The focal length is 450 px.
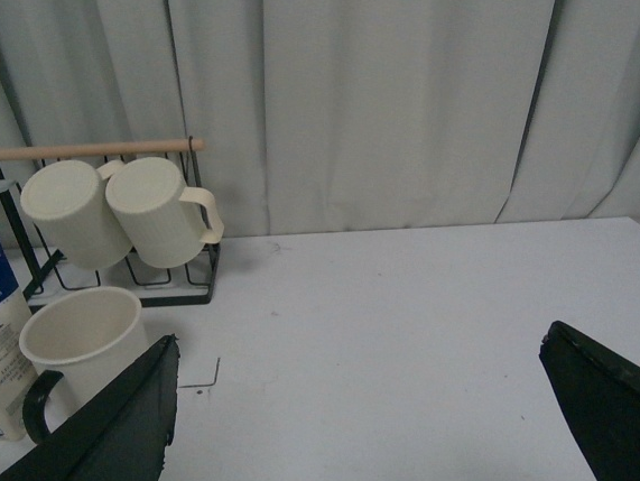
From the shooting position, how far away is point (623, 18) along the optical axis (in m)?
0.491

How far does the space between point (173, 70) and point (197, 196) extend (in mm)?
164

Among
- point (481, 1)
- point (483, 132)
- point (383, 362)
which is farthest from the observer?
point (483, 132)

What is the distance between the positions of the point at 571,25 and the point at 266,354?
484 millimetres

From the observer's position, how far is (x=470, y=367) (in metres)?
0.437

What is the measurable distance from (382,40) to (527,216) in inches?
13.78

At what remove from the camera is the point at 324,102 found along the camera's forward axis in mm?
523

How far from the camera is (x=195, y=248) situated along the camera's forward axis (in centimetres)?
48.6

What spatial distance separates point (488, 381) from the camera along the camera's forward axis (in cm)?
42.1

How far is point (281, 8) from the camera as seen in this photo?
457mm

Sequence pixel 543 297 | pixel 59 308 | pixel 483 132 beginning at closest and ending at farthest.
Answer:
pixel 59 308, pixel 543 297, pixel 483 132

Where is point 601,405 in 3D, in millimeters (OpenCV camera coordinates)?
(52, 30, 83)

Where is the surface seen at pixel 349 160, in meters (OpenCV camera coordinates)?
(0.037, -0.103, 0.579)

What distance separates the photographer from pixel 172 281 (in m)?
0.538

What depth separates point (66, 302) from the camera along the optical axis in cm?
39.1

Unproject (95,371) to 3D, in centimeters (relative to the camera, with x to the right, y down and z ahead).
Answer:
(-17.3, 10.1, 33.8)

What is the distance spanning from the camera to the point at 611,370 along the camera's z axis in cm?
8.1

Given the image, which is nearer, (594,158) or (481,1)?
(481,1)

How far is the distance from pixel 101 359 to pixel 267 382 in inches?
5.96

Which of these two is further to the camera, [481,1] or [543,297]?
[543,297]

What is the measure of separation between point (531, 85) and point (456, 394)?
364 millimetres

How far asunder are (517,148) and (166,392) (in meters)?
0.585

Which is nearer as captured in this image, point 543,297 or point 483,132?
point 543,297
